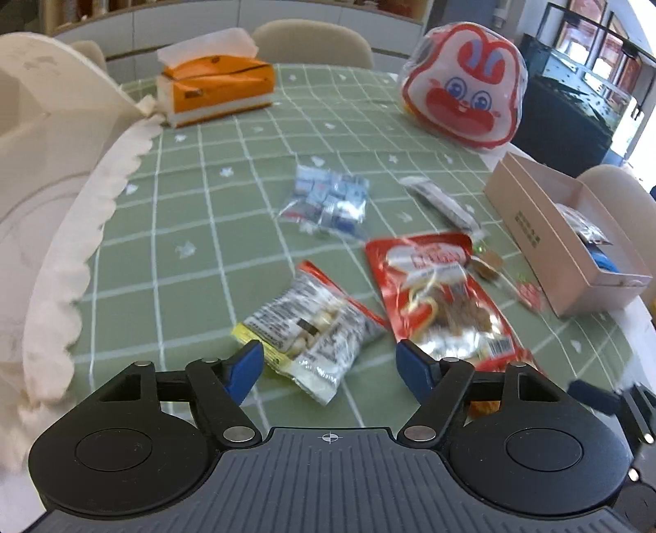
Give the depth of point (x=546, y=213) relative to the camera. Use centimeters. 25.7cm
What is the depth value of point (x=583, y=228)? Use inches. 10.7in
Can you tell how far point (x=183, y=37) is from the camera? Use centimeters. 83.0cm
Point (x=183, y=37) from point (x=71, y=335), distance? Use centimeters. 123.1cm
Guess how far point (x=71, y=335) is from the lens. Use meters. 0.148m
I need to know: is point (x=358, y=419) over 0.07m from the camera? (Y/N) Y
